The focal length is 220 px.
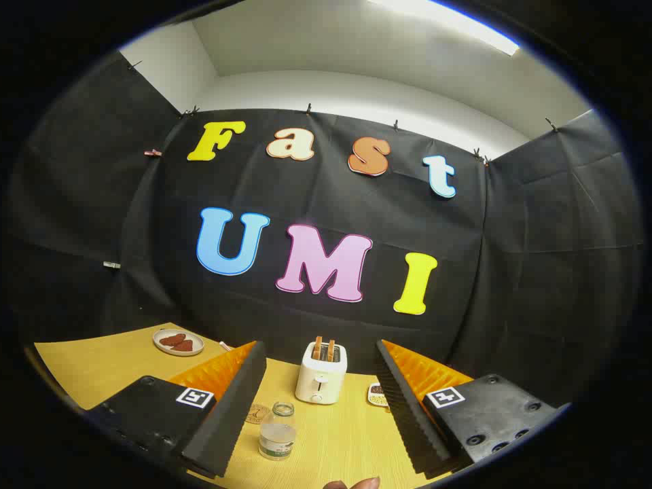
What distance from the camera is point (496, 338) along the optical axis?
674 millimetres

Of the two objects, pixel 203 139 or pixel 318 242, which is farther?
pixel 203 139

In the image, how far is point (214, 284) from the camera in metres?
0.84

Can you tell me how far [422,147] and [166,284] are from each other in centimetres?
150.4

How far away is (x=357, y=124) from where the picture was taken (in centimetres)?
101.8

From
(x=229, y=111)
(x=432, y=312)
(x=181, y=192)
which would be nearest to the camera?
(x=432, y=312)

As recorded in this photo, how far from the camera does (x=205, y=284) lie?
0.84 m

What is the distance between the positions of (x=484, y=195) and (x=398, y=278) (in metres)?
0.74

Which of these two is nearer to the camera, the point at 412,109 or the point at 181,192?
the point at 181,192

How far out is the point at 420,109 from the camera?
1.08 metres

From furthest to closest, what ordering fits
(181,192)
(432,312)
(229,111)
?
(229,111) → (181,192) → (432,312)

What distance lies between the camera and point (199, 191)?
3.035ft

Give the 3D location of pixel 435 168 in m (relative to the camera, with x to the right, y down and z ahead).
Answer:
(0.553, -0.451, 0.976)

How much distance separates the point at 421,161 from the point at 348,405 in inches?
46.92

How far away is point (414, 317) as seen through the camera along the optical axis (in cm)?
82.6

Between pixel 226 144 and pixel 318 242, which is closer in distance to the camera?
pixel 318 242

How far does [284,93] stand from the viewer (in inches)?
43.29

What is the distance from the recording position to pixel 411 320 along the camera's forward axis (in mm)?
823

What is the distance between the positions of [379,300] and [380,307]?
32mm

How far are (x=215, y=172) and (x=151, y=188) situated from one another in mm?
440

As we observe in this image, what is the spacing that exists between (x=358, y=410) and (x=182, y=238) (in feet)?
3.36

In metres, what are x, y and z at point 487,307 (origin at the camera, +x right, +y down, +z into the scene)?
(0.749, 0.321, 0.787)

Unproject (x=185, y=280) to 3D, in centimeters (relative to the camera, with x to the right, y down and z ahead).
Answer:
(-62.8, 17.6, 83.9)
